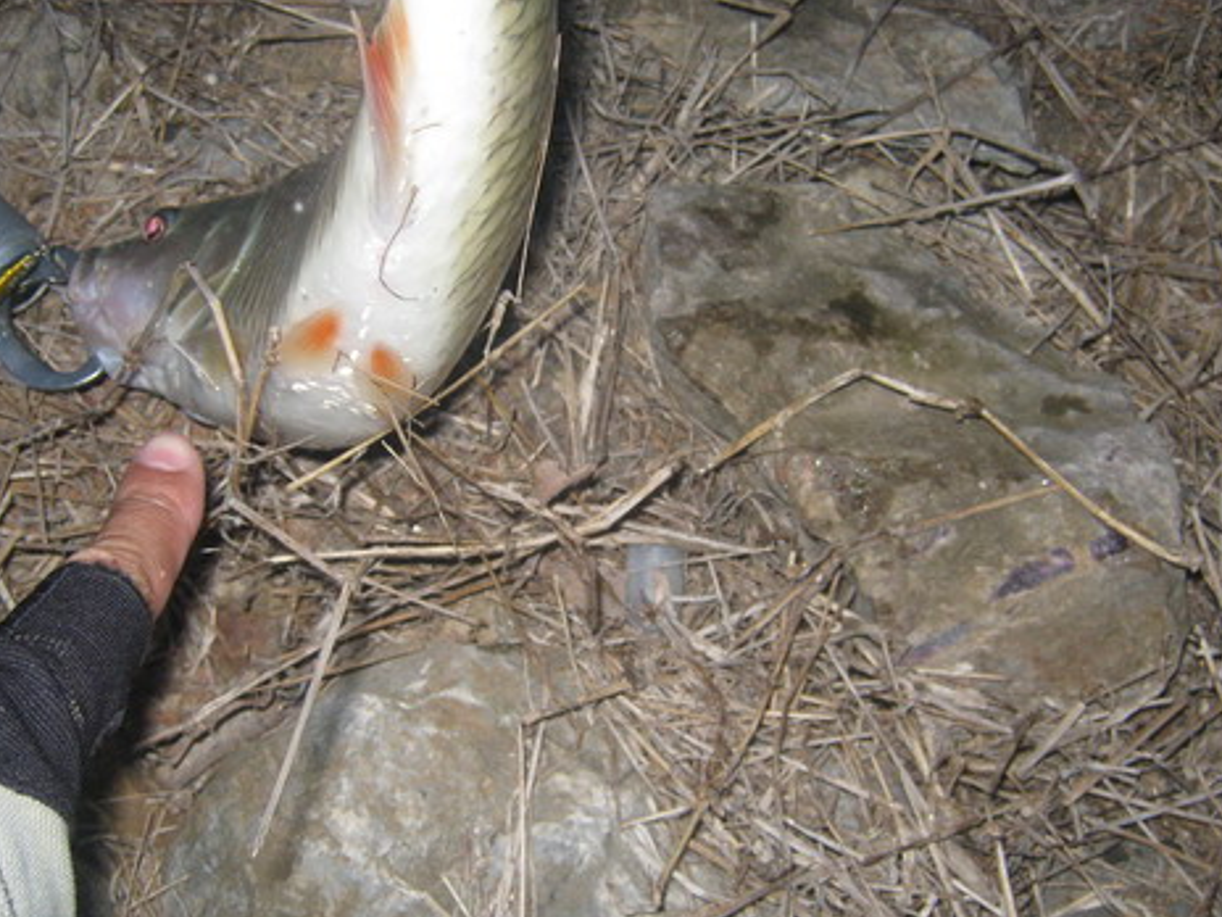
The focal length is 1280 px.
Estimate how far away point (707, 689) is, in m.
0.339
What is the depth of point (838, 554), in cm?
34.3
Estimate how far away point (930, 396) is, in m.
0.354
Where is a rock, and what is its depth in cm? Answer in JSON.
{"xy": [907, 459], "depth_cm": 34.7}
